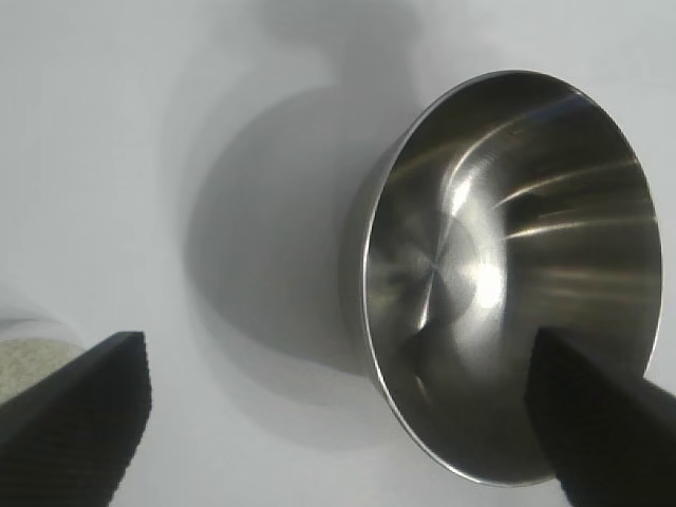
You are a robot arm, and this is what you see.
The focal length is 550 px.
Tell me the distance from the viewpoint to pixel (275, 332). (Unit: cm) 32.3
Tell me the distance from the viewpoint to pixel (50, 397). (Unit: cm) 9.0
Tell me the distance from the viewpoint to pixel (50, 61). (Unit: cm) 27.7
